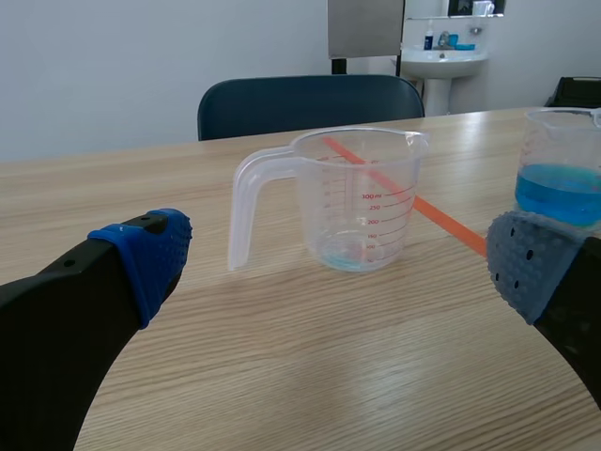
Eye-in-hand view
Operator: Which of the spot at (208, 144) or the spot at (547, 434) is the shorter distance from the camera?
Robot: spot at (547, 434)
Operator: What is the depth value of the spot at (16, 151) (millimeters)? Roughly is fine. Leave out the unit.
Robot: 1233
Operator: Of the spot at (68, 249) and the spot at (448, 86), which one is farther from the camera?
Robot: spot at (448, 86)
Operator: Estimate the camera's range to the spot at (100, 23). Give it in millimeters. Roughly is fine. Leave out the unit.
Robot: 1163
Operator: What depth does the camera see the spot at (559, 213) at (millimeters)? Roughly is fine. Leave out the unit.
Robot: 320
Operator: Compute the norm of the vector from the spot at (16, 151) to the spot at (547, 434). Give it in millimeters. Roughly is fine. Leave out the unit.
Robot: 1562
